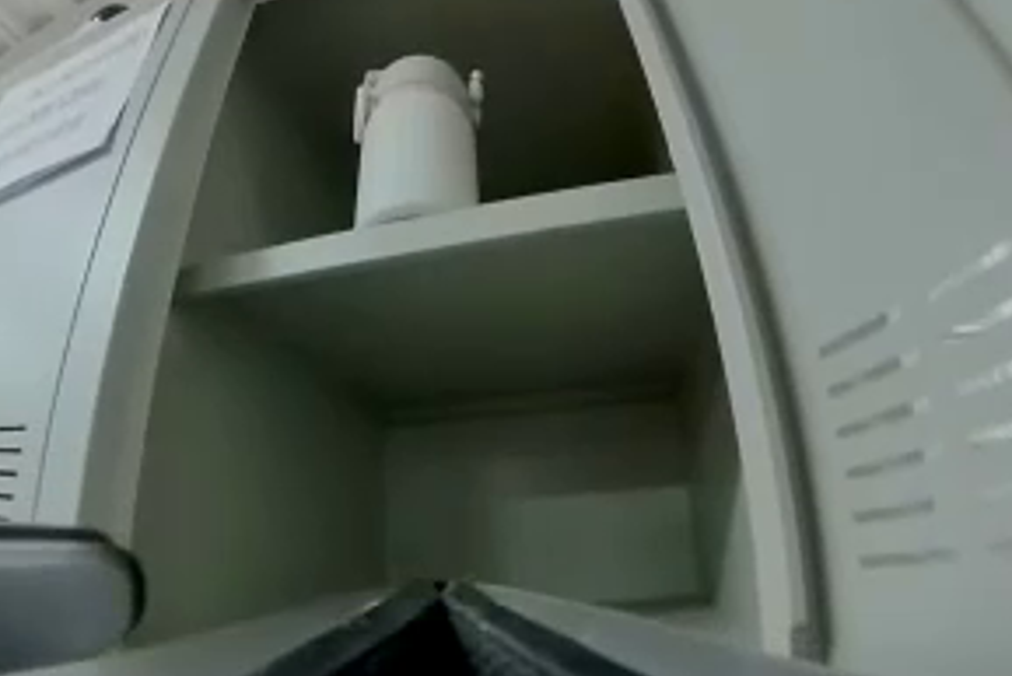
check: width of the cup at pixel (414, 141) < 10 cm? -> yes
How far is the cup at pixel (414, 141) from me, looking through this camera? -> 278 mm.
